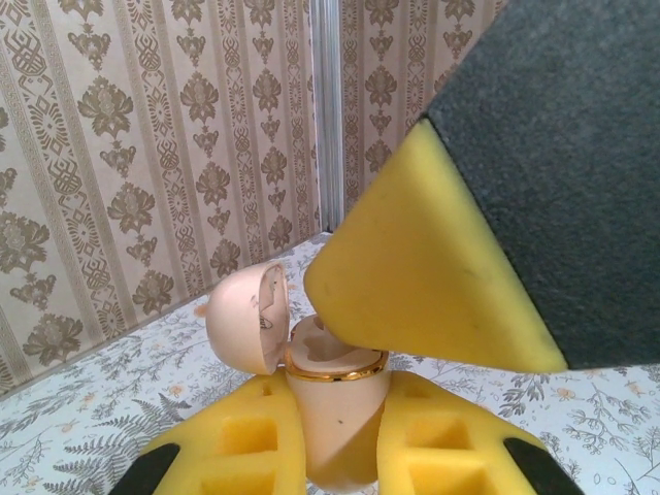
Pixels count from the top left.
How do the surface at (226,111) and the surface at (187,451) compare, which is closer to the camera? The surface at (187,451).
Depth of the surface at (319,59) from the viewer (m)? 0.778 metres.
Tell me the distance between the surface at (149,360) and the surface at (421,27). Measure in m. 0.659 metres.
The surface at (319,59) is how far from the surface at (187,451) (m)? 0.818 metres.
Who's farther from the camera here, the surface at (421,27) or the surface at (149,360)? The surface at (421,27).
